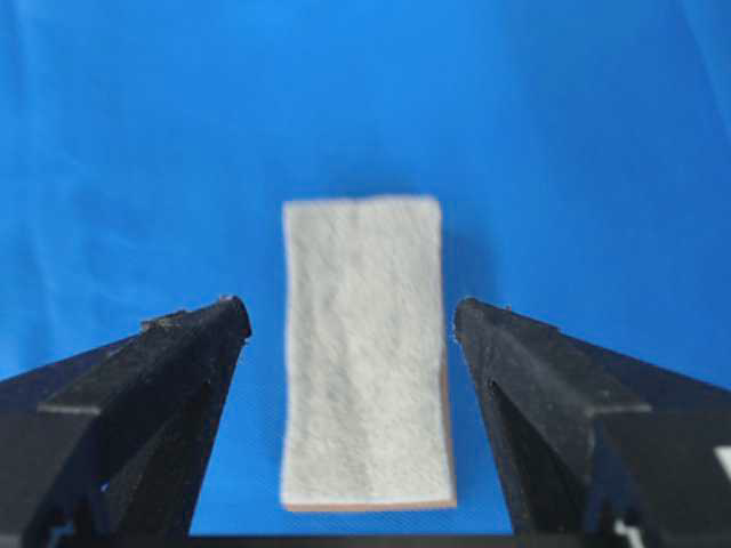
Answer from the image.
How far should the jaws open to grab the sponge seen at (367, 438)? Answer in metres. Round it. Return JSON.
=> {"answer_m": 0.06}
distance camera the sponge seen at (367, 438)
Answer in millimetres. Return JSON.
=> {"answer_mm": 251}
